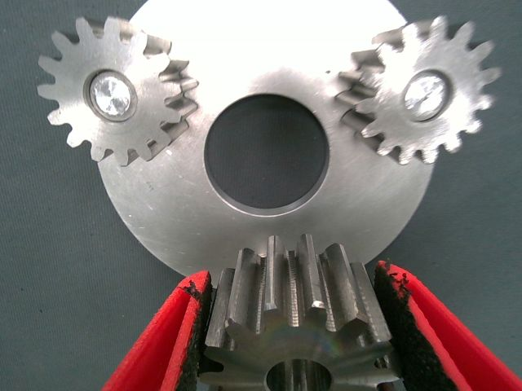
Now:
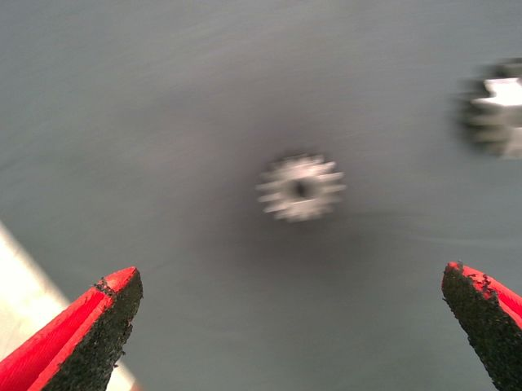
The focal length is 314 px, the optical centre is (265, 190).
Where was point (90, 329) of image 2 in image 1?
on the gripper
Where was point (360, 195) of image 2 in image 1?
out of view
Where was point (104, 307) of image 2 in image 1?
on the gripper
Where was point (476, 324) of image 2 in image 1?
on the gripper
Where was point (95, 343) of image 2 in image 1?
on the gripper
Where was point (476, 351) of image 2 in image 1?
on the gripper
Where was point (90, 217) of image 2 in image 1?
out of view
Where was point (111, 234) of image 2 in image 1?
out of view
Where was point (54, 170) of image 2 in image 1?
out of view
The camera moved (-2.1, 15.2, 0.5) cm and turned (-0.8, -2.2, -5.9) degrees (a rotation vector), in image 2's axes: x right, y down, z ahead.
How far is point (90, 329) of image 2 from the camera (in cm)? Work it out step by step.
Same point in image 1: it moves with the camera, so can't triangulate
Depth ≈ 6.9 cm
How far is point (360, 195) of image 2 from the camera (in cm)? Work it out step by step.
Same point in image 1: out of view, so can't triangulate
Depth ≈ 20.8 cm
